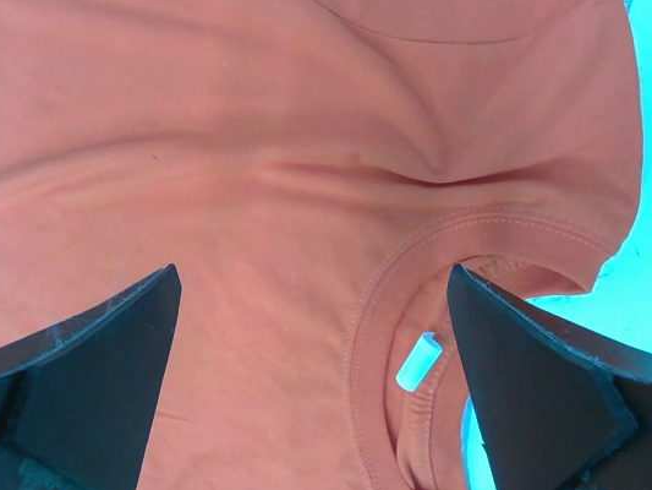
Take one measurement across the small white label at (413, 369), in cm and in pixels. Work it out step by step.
Physical size ≈ 2.7 cm
Opposite edges: (402, 387), (434, 340)
Apparent size = √((434 − 402)² + (387 − 340)²) = 57 px
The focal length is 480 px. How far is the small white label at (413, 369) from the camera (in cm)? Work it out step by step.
Depth = focal length × physical size ÷ apparent size = 480 × 2.7 ÷ 57 = 22.7 cm
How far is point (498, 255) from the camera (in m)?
0.24
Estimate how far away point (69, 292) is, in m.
0.30
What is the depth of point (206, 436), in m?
0.29
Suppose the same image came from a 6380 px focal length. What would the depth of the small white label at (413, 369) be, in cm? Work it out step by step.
Depth = focal length × physical size ÷ apparent size = 6380 × 2.7 ÷ 57 = 302.2 cm
